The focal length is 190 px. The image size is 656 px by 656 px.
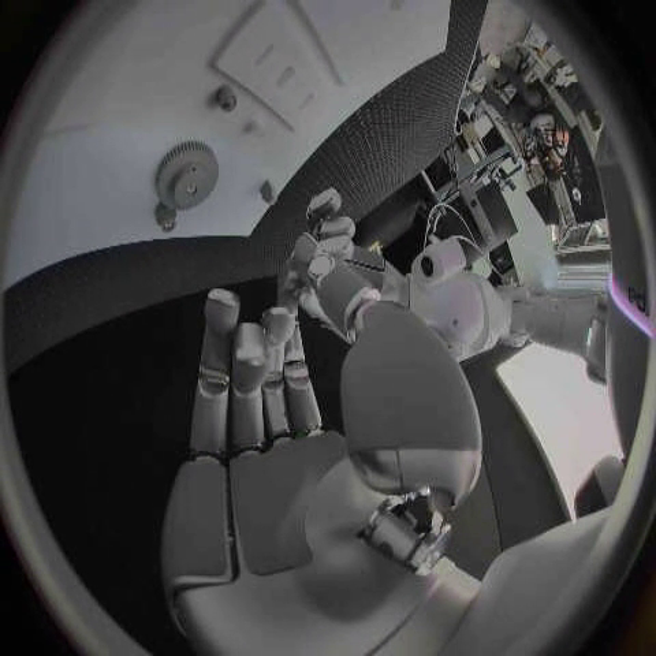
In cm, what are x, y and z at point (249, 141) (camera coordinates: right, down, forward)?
(-7.4, -15.2, 14.2)

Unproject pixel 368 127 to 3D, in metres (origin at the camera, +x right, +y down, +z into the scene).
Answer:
(0.070, -0.245, 0.214)

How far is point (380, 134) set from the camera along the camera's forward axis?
239 millimetres

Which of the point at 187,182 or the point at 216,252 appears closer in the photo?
the point at 187,182

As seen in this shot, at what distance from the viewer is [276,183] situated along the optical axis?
0.226 metres

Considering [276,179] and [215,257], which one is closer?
[276,179]

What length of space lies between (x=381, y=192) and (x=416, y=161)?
12.7cm

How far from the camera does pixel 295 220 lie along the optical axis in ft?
1.195

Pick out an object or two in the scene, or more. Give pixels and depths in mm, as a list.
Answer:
- gear [186,174]: 110 mm

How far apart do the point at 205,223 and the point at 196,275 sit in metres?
0.117

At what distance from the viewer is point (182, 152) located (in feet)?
0.322

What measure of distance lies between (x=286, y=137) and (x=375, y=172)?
0.905ft

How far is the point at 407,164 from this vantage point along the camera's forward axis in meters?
0.389

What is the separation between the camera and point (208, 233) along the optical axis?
0.218m

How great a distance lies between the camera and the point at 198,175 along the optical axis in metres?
0.121

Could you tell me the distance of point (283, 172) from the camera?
0.215 metres

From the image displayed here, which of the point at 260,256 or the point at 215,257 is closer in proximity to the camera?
the point at 215,257

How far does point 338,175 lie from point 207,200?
0.774 feet
